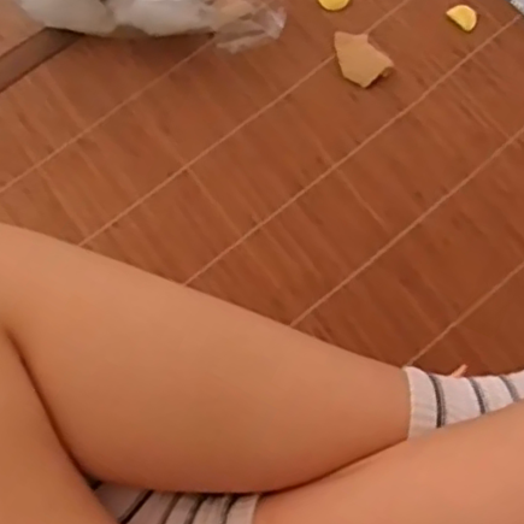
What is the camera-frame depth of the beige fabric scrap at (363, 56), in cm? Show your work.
Edge pixels: (334, 34), (379, 78)
True size across the line of sight ~ 5.0 cm
Apparent size = sqrt((379 - 334)**2 + (78 - 34)**2) = 63 px
Focal length ~ 740 px
Depth = focal length * true size / apparent size = 740 * 5.0 / 63 = 58.7 cm
